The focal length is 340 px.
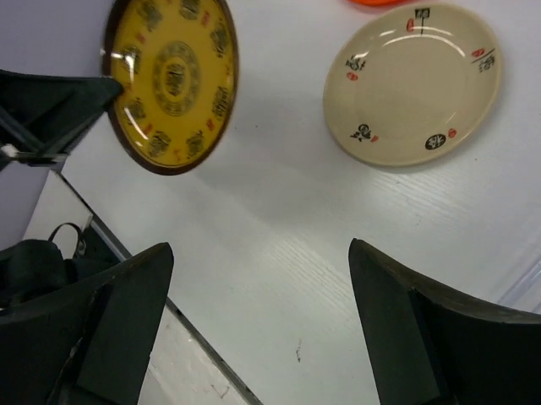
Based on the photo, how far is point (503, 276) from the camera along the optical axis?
10.02 inches

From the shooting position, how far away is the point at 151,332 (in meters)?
0.12

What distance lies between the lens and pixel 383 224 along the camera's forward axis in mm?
308

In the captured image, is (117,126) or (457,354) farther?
(117,126)

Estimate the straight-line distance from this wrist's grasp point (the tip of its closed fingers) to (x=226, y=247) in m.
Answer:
0.26

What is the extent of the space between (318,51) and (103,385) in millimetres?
365

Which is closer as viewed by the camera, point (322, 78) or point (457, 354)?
point (457, 354)

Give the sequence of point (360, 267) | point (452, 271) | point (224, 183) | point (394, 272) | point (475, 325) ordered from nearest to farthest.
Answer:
1. point (475, 325)
2. point (394, 272)
3. point (360, 267)
4. point (452, 271)
5. point (224, 183)

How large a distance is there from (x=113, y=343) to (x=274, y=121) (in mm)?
326

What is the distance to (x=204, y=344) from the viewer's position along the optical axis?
1.333 feet

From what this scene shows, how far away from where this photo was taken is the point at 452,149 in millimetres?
284

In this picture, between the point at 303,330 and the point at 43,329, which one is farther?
the point at 303,330

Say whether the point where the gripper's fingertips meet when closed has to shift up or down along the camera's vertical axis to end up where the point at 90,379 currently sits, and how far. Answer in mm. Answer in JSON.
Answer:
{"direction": "down", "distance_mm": 25}

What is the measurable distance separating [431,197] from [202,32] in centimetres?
22.6

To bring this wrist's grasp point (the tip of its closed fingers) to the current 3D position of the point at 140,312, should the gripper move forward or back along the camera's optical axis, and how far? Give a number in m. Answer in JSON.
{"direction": "back", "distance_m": 0.036}

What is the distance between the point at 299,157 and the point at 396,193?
0.362 feet

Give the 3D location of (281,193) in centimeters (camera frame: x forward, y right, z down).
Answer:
(37.1, 1.0, -1.3)

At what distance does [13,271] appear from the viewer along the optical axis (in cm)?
39.0

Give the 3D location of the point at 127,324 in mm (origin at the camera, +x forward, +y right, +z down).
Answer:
(103, -45, 37)

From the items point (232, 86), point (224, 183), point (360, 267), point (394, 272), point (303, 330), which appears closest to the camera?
point (394, 272)

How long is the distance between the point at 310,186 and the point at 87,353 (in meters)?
0.29

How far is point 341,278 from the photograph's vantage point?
323 mm

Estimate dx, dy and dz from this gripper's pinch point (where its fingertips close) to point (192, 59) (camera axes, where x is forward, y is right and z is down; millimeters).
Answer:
(93, -53, -125)

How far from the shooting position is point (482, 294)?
0.855 ft

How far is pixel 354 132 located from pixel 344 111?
0.03 metres

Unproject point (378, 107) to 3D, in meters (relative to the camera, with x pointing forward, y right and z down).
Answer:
(0.321, 0.102, -0.094)

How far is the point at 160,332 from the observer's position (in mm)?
445
